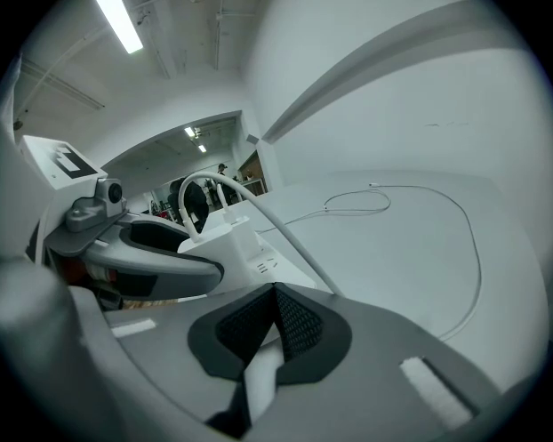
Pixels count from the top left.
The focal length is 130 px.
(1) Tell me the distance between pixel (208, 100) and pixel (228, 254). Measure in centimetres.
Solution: 304.2 cm
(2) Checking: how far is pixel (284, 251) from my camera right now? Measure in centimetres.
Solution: Roughly 22.9 cm.
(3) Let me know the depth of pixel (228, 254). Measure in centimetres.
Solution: The depth is 11.4 cm.
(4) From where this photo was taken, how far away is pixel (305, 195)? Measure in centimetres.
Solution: Roughly 54.4 cm.
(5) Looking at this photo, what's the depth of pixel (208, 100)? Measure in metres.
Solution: Maybe 1.788 m.
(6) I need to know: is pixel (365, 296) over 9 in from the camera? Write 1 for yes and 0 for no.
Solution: 0
